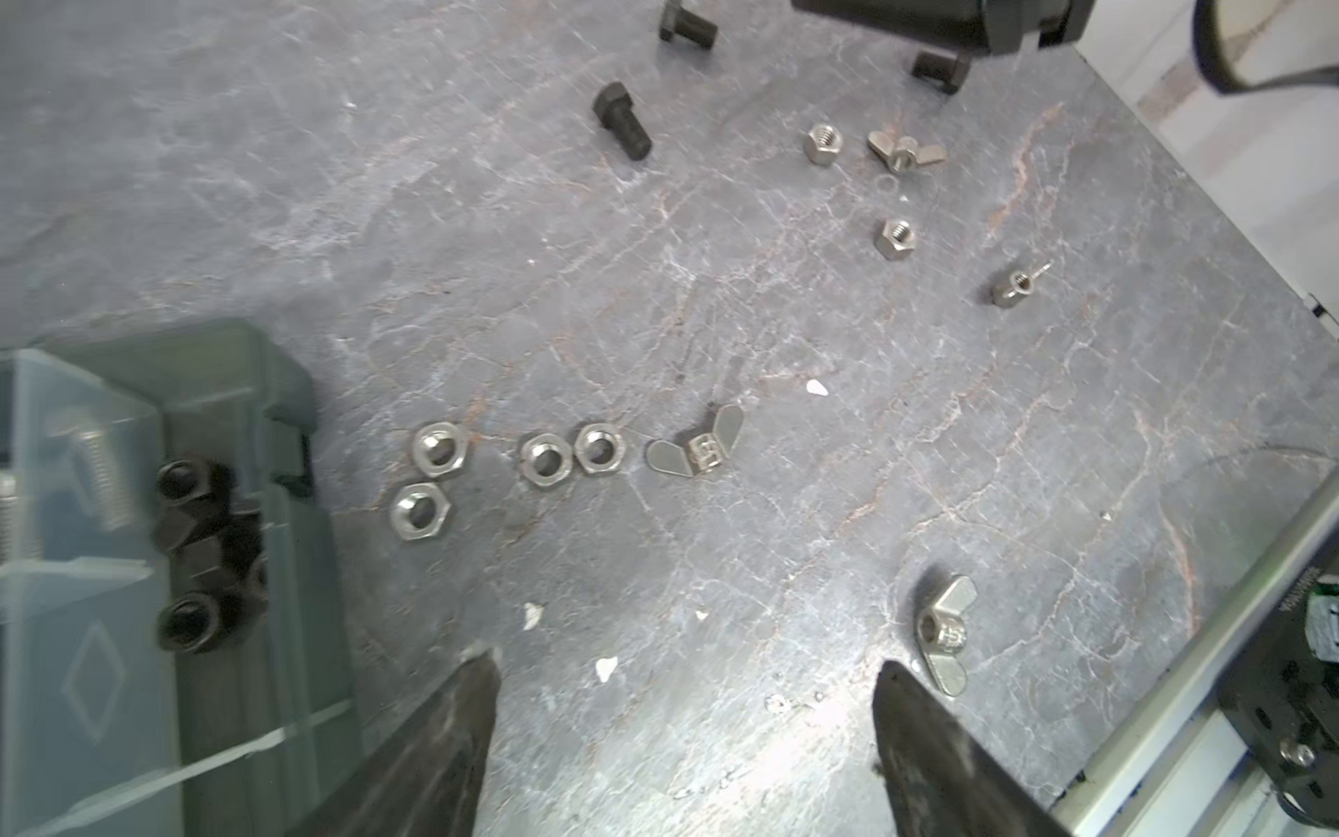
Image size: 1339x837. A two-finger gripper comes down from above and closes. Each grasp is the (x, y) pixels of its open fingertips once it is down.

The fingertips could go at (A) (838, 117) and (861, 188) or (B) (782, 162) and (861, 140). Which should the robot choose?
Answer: B

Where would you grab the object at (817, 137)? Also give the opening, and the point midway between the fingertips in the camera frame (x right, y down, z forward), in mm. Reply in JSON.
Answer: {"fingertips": [[793, 134], [849, 166]], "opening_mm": 45, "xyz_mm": [97, -176, 334]}

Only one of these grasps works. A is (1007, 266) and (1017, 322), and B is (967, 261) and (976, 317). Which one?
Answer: A

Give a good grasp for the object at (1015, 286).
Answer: [[1004, 268], [1015, 320]]

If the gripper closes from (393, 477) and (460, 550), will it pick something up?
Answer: Yes

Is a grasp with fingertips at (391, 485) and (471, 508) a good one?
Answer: Yes

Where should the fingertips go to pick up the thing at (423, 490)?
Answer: [[406, 430], [473, 531]]

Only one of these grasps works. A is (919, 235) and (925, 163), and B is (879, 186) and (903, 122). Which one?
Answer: B

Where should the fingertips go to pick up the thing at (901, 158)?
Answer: [[891, 122], [915, 190]]

